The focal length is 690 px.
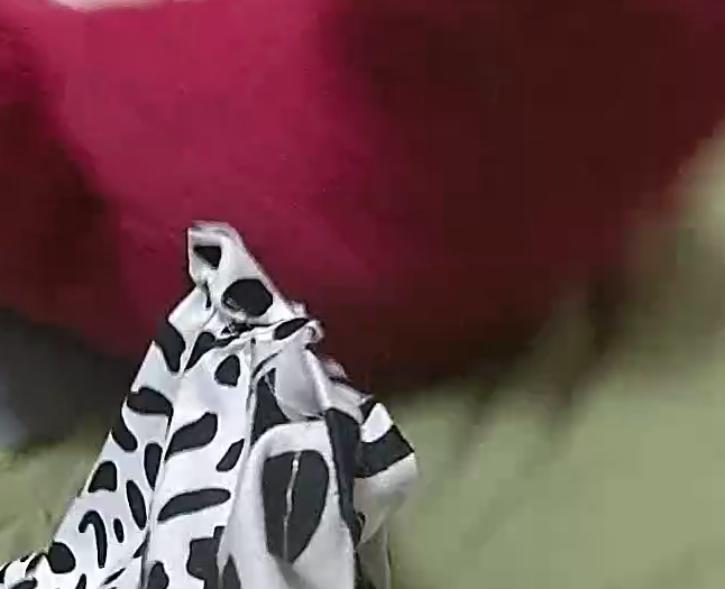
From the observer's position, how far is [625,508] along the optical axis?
175mm

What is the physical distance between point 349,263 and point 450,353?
5.0 centimetres

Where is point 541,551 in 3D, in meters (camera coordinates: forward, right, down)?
(0.173, 0.050, 0.068)

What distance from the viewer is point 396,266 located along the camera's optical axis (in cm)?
20.0

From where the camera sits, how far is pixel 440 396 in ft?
0.728

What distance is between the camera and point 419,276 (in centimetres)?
20.2

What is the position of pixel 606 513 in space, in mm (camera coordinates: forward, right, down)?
(175, 69, 58)

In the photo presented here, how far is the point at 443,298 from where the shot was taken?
0.209 m

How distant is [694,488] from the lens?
17.4 centimetres

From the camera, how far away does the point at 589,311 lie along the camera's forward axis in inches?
9.05

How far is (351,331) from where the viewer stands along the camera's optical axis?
21.4 cm

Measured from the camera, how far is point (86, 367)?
338mm

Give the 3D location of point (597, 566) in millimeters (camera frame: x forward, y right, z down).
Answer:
(164, 64, 69)

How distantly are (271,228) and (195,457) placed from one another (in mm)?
86
